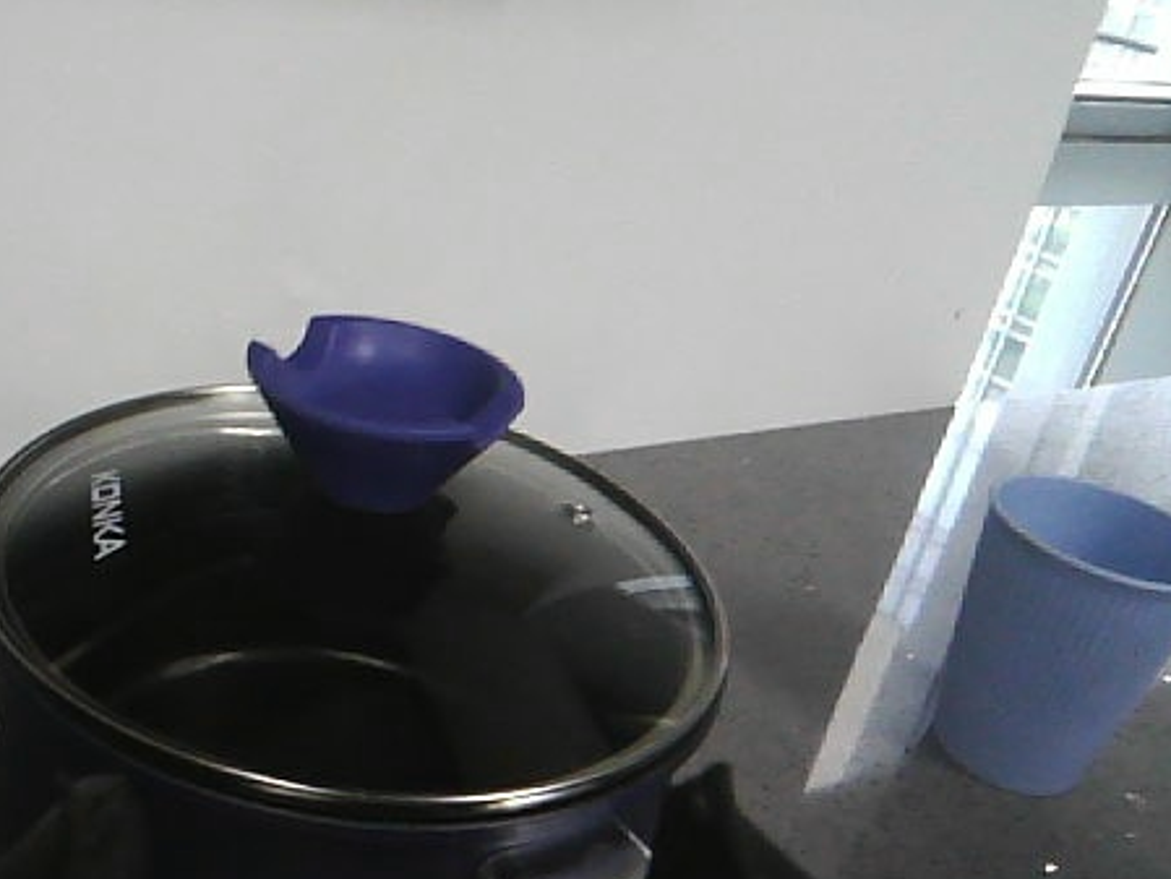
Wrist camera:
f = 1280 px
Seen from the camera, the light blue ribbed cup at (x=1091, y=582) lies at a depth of 44.9 cm.
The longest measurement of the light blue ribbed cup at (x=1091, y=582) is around 12.2 cm.
